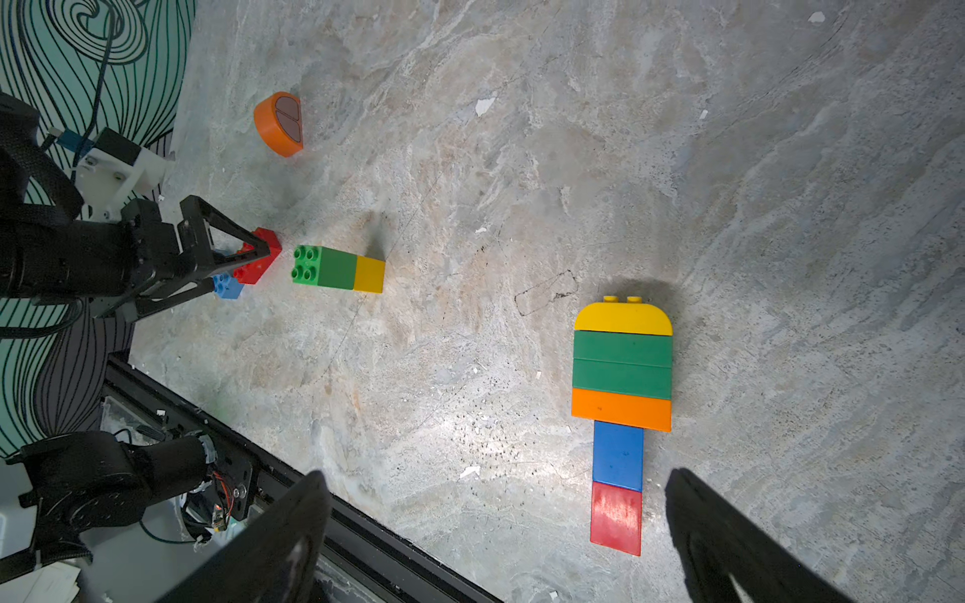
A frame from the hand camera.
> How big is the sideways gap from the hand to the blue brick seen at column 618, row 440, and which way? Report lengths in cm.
8.5 cm right, roughly.
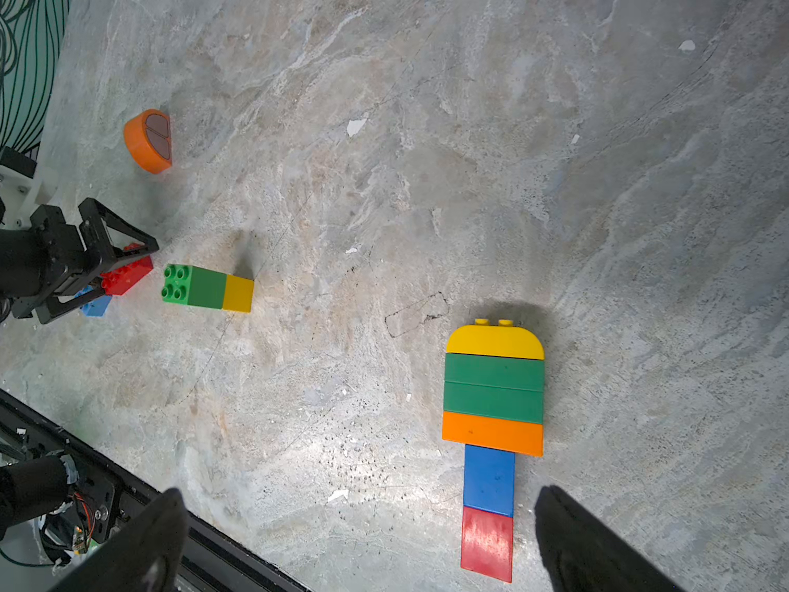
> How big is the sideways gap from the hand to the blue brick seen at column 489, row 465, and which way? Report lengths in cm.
9.0 cm right, roughly.
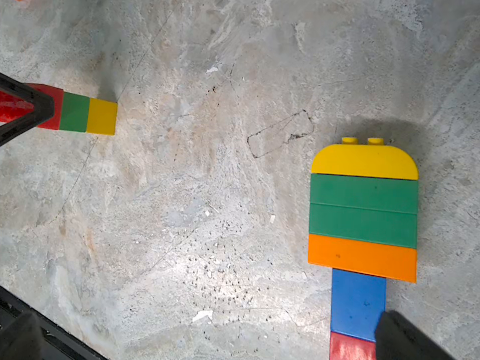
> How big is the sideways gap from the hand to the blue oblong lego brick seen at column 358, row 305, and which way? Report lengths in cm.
9.9 cm right, roughly.
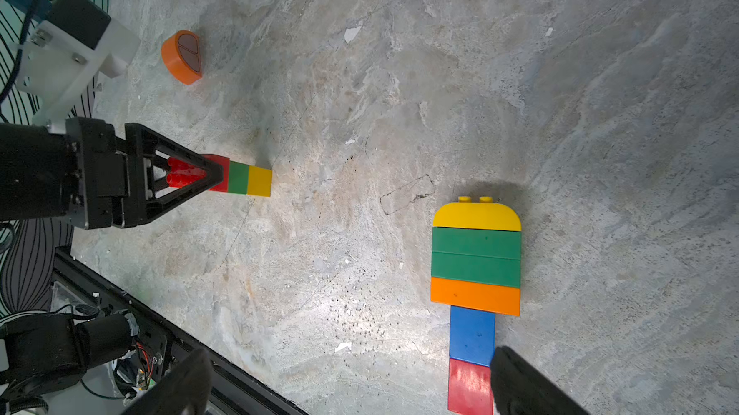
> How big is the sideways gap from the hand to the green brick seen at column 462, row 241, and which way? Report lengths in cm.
9.1 cm right, roughly.
